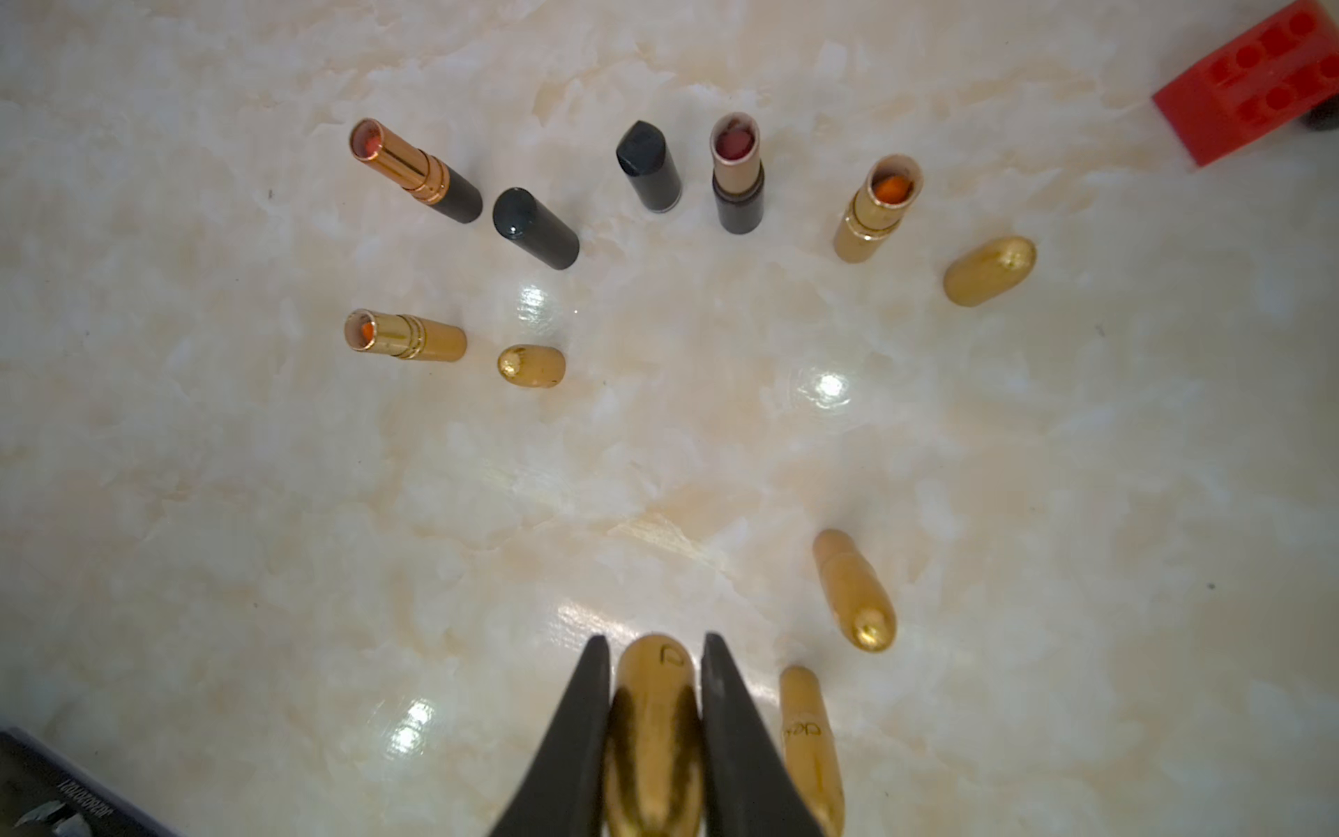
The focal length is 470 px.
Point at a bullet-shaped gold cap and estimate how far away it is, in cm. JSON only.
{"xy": [992, 268], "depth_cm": 16.6}
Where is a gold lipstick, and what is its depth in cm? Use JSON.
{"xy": [397, 335], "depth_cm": 20.0}
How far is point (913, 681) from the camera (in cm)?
20.1
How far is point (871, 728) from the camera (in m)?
0.204
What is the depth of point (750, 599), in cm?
21.7
